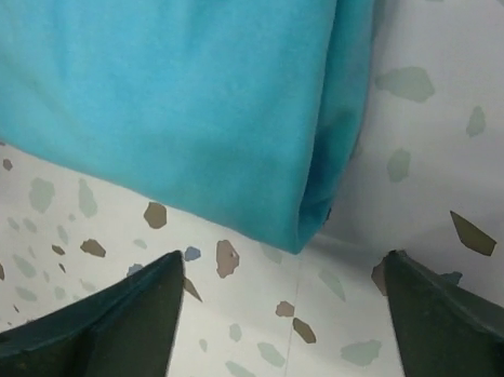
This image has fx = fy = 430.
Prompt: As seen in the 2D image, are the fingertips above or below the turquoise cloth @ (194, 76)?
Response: below

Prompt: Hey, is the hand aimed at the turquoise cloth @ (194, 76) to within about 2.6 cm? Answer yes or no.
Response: no

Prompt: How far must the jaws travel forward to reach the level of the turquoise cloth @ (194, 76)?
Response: about 2.8 cm

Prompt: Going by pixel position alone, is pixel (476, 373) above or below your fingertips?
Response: below

